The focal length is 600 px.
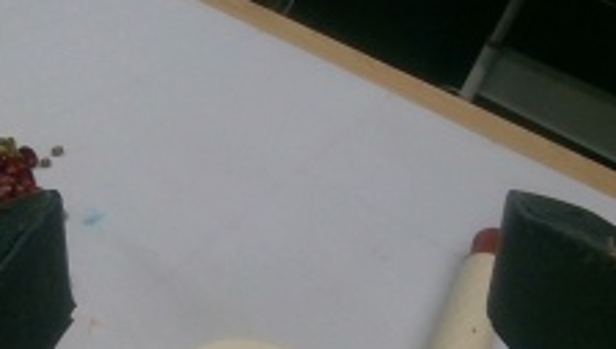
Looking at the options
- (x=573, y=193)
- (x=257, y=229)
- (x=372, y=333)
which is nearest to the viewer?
(x=372, y=333)

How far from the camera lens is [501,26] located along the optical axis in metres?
1.668

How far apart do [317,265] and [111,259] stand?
0.095 meters

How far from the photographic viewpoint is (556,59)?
1.649 metres

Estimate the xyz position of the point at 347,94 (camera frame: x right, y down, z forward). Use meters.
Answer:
(0.027, -0.057, 0.444)

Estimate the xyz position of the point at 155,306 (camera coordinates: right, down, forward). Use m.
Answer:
(-0.061, 0.053, 0.231)

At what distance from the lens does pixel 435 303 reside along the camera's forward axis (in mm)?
287

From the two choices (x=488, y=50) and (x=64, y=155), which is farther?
(x=488, y=50)

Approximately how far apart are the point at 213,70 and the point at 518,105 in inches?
57.03

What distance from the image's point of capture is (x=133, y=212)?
10.64 inches

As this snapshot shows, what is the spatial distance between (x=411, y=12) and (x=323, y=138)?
154.8 cm

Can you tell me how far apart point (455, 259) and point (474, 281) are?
27mm

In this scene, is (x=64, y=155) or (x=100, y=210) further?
(x=64, y=155)

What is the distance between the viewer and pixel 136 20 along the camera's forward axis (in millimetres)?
443

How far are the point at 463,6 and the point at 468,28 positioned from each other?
0.204 feet

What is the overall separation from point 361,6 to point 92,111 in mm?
1701

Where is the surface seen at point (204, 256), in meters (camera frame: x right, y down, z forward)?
(-0.046, 0.037, 0.262)

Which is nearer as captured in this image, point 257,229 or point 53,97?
point 257,229

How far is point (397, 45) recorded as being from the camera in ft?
6.193

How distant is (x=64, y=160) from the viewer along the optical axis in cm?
28.6

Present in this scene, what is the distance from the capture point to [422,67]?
6.080 ft

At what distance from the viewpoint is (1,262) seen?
0.070 metres

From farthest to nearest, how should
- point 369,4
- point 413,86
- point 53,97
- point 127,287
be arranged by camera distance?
point 369,4 > point 413,86 > point 53,97 > point 127,287
